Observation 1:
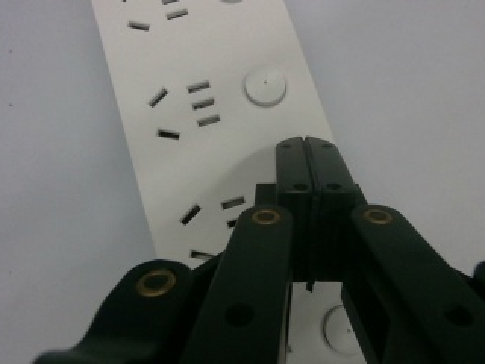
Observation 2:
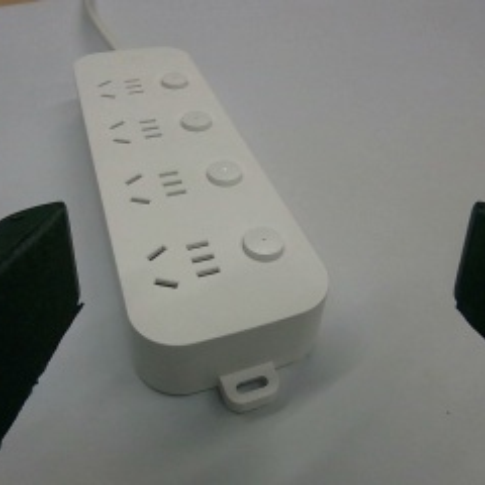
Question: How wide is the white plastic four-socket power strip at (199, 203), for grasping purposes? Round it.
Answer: The physical width of the white plastic four-socket power strip at (199, 203) comes out to 7 centimetres.

